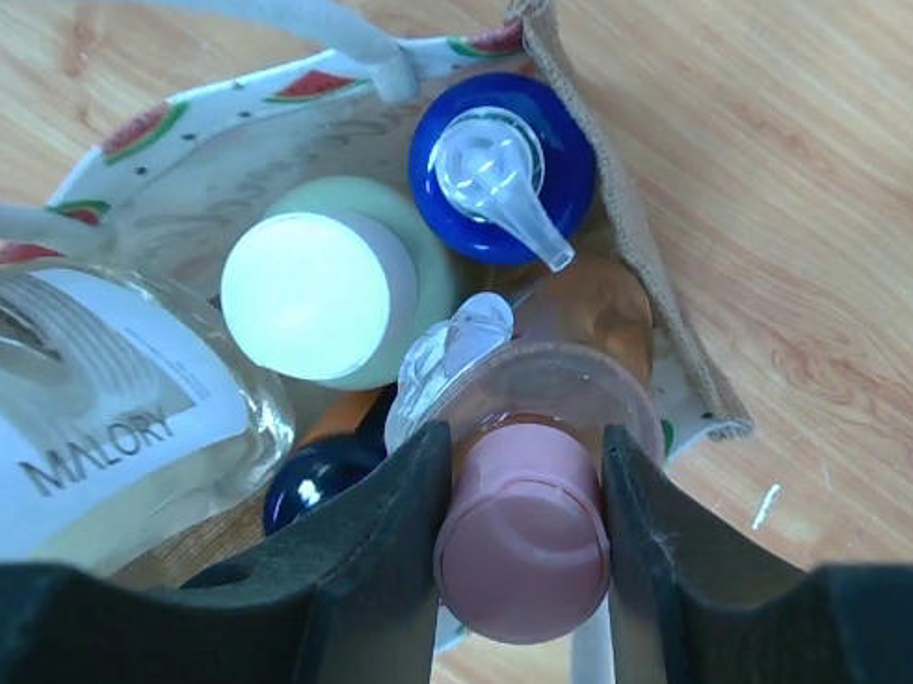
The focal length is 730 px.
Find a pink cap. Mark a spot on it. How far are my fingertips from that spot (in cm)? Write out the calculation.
Where the fingertips would meet: at (526, 443), depth ≈ 14.9 cm
Pink cap: at (523, 543), depth ≈ 11.8 cm
Ahead = object depth - fingertip depth = 11.8 - 14.9 = -3.1 cm
Right of the fingertips ≈ 0.1 cm
Down from the fingertips ≈ 1.2 cm
Distance = √(ahead² + right² + down²) = √((-3.1)² + 0.1² + 1.2²) = 3.3 cm
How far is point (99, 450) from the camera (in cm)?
17.7
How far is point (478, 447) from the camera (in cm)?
13.3
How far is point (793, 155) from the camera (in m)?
0.336
